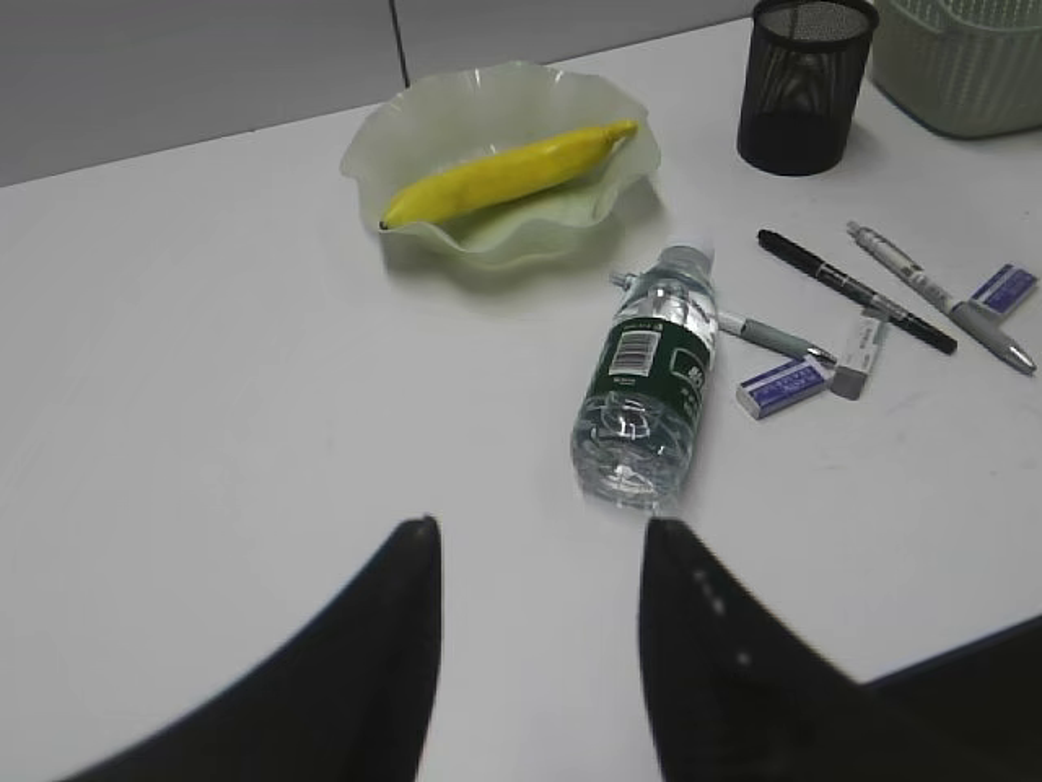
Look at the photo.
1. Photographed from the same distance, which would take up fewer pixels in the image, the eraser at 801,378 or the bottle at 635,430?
the eraser
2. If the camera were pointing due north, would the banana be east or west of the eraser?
west
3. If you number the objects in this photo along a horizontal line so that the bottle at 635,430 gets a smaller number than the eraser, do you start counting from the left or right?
left
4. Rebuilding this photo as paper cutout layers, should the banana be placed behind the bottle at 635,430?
yes
